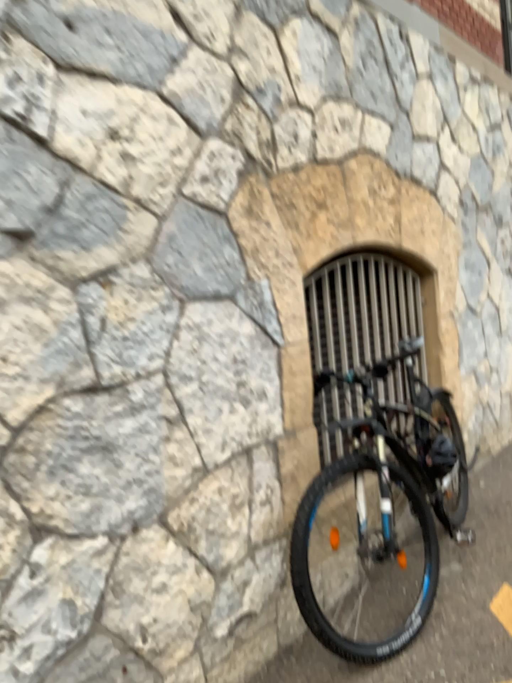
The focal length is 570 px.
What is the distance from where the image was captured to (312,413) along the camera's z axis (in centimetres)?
228

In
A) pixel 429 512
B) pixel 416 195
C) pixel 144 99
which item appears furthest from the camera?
pixel 416 195

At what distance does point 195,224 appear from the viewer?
189 cm

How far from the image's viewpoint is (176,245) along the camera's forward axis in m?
1.83

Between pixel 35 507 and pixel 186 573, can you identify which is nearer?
pixel 35 507

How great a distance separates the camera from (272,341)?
7.13 ft

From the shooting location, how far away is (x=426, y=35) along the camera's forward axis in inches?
133

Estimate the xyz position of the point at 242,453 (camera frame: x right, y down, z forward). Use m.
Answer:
(-0.04, 0.43, 2.04)

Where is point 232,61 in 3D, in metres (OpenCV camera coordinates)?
(-0.08, -0.97, 2.04)

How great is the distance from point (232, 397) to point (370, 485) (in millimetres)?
777

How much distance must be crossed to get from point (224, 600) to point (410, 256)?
2.05m

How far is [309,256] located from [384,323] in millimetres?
869

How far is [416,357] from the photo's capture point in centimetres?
312

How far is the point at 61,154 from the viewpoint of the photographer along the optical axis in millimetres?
1521

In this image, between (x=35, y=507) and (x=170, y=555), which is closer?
(x=35, y=507)

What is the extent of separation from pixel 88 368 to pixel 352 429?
4.25 ft

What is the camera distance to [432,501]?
2400mm

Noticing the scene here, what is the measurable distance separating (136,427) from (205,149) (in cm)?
95

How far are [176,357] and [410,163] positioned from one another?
200 cm

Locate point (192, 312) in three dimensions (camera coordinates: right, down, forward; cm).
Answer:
(-21, -7, 188)

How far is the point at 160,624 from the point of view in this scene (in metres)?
1.73

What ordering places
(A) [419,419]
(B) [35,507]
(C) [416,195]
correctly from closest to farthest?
(B) [35,507], (A) [419,419], (C) [416,195]
